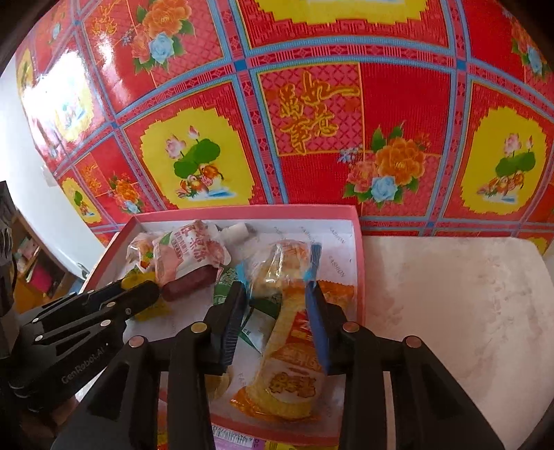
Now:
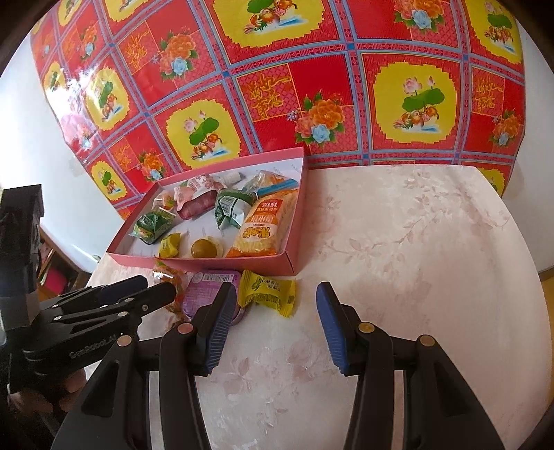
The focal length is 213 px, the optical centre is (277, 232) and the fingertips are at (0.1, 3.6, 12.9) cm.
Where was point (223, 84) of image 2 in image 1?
[233, 84]
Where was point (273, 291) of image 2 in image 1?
out of view
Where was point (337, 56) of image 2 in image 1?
[440, 74]
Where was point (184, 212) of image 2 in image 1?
[166, 292]
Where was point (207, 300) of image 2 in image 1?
out of view
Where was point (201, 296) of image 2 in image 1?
out of view
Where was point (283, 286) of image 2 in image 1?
out of view
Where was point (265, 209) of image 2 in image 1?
[306, 337]
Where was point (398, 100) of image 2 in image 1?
[494, 160]
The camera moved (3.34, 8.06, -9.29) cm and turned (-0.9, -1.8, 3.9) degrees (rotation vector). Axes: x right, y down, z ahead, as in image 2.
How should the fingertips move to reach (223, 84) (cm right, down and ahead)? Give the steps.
In image 1: (233, 84)
Lens distortion: too large to triangulate
Depth ≈ 20.8 cm
Right of the camera ≈ -6.6 cm
Down from the camera ≈ -17.9 cm
Offset = (right, down, depth) − fingertips = (-6.6, -17.9, 20.8) − (0.1, 3.6, 12.9) = (-6.7, -21.5, 7.9) cm
Between the fingers? no
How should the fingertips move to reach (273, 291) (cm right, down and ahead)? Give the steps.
In image 1: out of view, so can't triangulate
Depth ≈ 15.1 cm
Right of the camera ≈ -0.4 cm
Down from the camera ≈ 4.3 cm
Offset = (right, down, depth) − fingertips = (-0.4, 4.3, 15.1) − (0.1, 3.6, 12.9) = (-0.5, 0.7, 2.2) cm
Between the fingers? no
